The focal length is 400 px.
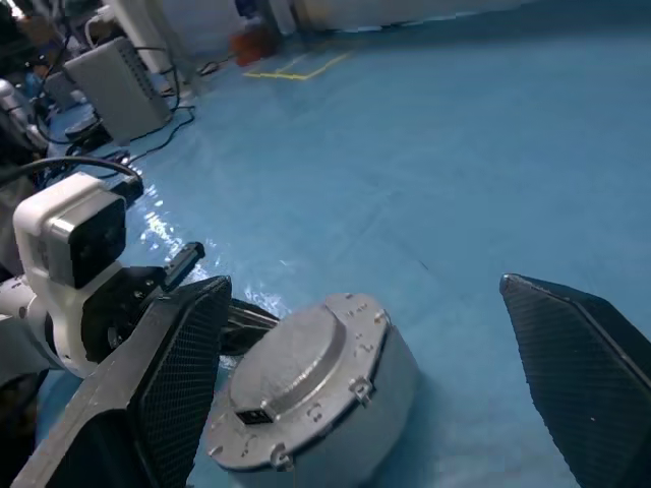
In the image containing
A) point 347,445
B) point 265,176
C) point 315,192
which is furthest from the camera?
point 265,176

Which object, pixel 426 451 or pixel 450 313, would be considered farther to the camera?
pixel 450 313

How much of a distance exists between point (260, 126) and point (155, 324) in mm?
534

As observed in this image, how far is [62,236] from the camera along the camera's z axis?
181 mm

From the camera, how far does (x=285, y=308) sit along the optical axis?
26.7 cm

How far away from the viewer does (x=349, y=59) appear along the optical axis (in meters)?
0.652

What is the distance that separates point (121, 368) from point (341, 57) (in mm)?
708

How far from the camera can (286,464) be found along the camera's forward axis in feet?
0.429

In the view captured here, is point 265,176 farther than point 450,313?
Yes

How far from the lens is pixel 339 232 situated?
306 mm

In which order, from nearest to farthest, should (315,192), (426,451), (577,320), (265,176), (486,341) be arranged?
(577,320) < (426,451) < (486,341) < (315,192) < (265,176)

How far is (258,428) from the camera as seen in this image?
14.3 cm

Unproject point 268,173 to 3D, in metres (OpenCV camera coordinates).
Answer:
(-0.060, -0.079, 0.443)

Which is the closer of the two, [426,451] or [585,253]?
[426,451]

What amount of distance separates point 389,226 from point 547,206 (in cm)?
10.0

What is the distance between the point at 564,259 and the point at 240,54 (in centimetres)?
96.9

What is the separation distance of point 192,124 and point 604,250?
2.319ft

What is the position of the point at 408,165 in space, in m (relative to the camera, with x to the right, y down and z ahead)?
(0.072, -0.068, 0.339)

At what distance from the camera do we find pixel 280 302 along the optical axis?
27.3 cm

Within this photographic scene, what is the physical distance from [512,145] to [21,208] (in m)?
0.311

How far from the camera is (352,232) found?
29.9 cm

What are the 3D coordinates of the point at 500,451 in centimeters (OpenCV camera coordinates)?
(6.9, 8.0, 15.6)

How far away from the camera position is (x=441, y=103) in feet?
1.313
